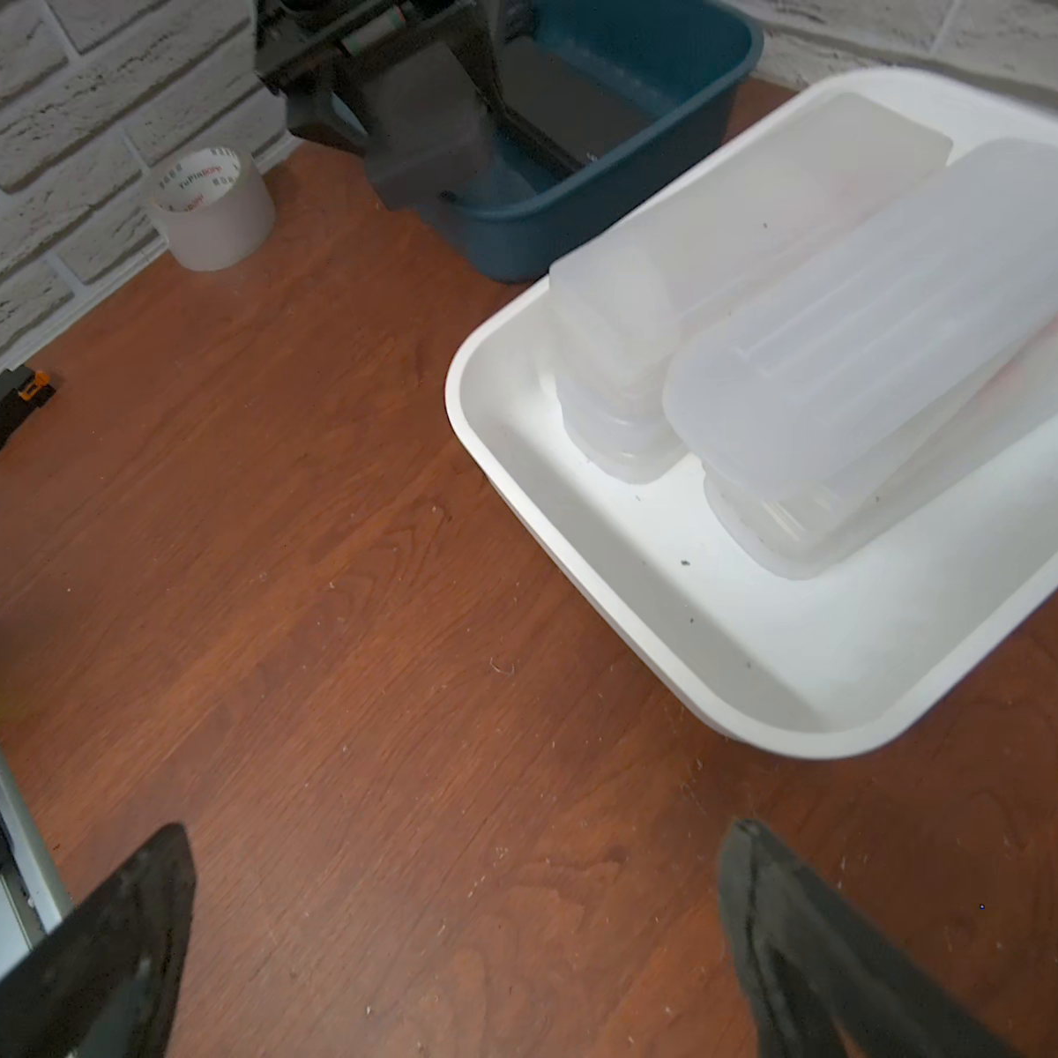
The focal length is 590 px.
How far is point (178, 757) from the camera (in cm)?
32.0
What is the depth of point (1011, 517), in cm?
29.3
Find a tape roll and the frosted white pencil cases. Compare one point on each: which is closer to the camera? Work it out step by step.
Tape roll: pixel (212, 210), depth ~ 46.4 cm
Frosted white pencil cases: pixel (900, 301), depth ~ 25.9 cm
Comparison: 25.9 < 46.4
Closer: frosted white pencil cases
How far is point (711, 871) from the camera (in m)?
0.254
